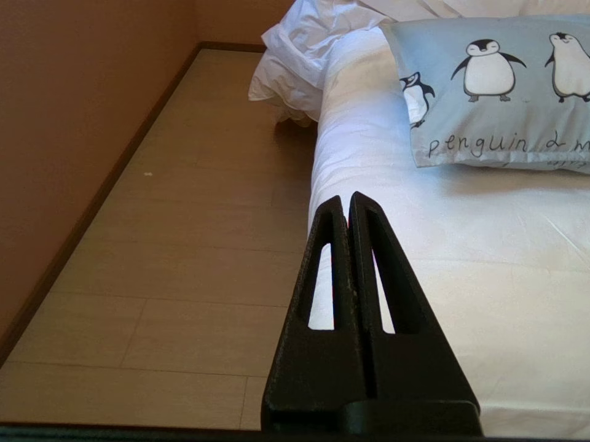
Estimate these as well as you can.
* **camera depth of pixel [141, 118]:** 1.64 m
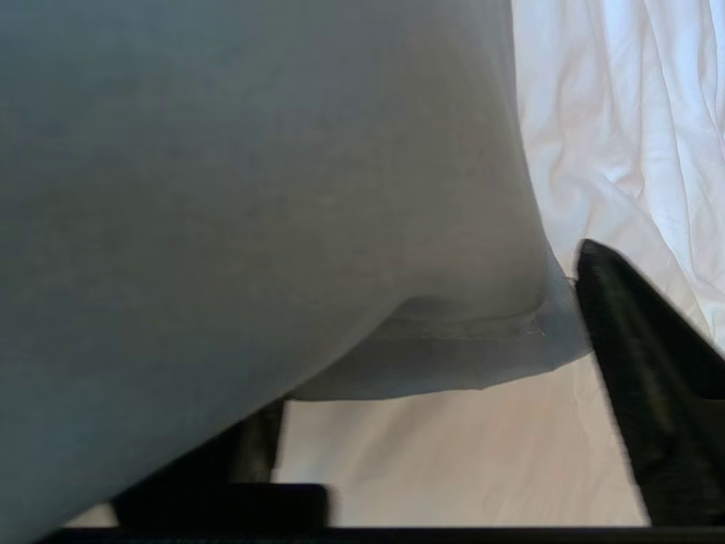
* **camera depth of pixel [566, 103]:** 0.28 m
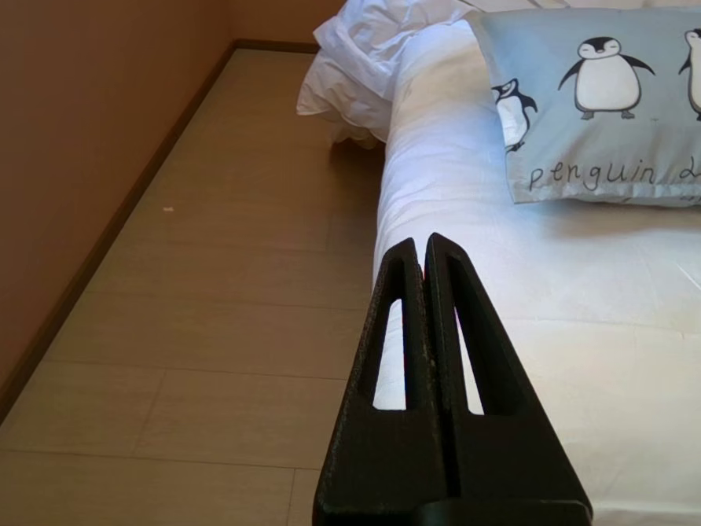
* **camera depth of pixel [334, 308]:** 1.22 m
